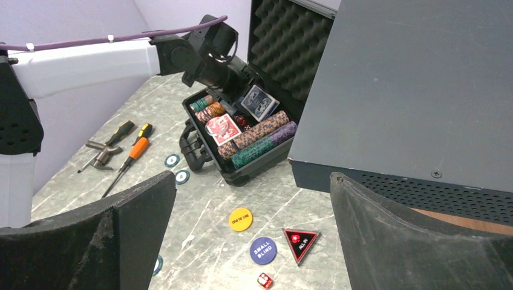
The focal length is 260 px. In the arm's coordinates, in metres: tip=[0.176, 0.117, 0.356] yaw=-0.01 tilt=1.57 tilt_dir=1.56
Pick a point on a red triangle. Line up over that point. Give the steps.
Red triangle: pixel (300, 238)
Spot straight below the gripper: (268, 210)
Error right in the image ≈ -0.010 m, ignoring height (the point only appears right of the landing spot because of the viewpoint)
Error up in the image ≈ 0.089 m, ignoring height (the point only appears below the landing spot because of the viewpoint)
Image right, in the arm's axes = (cos(yaw), sin(yaw)) = (cos(-0.01), sin(-0.01)) = (1.000, -0.010)
Image up, in the arm's axes = (-sin(yaw), cos(yaw)) = (0.010, 1.000)
Move = error right × image right + error up × image up = -0.010 × (1.000, -0.010) + 0.089 × (0.010, 1.000) = (-0.009, 0.089) m
New position = tip + move = (0.176, 0.117) + (-0.009, 0.089) = (0.167, 0.206) m
Distance to move = √((-0.009)² + 0.089²) = 0.089 m
Already lined up (within 0.02 m)? 0.089 ≥ 0.02, so no
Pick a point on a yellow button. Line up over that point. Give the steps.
Yellow button: pixel (241, 217)
Spot straight below the gripper: (268, 210)
Error right in the image ≈ -0.123 m
Error up in the image ≈ 0.144 m, ignoring height (the point only appears below the landing spot because of the viewpoint)
Image right, in the arm's axes = (cos(yaw), sin(yaw)) = (cos(-0.01), sin(-0.01)) = (1.000, -0.010)
Image up, in the arm's axes = (-sin(yaw), cos(yaw)) = (0.010, 1.000)
Move = error right × image right + error up × image up = -0.123 × (1.000, -0.010) + 0.144 × (0.010, 1.000) = (-0.122, 0.145) m
New position = tip + move = (0.176, 0.117) + (-0.122, 0.145) = (0.054, 0.262) m
Distance to move = √((-0.122)² + 0.145²) = 0.189 m
Already lined up (within 0.02 m)? 0.189 ≥ 0.02, so no
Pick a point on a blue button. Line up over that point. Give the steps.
Blue button: pixel (262, 250)
Spot straight below the gripper: (268, 210)
Error right in the image ≈ -0.080 m
Error up in the image ≈ 0.075 m, ignoring height (the point only appears below the landing spot because of the viewpoint)
Image right, in the arm's axes = (cos(yaw), sin(yaw)) = (cos(-0.01), sin(-0.01)) = (1.000, -0.010)
Image up, in the arm's axes = (-sin(yaw), cos(yaw)) = (0.010, 1.000)
Move = error right × image right + error up × image up = -0.080 × (1.000, -0.010) + 0.075 × (0.010, 1.000) = (-0.079, 0.076) m
New position = tip + move = (0.176, 0.117) + (-0.079, 0.076) = (0.097, 0.193) m
Distance to move = √((-0.079)² + 0.076²) = 0.110 m
Already lined up (within 0.02 m)? 0.110 ≥ 0.02, so no
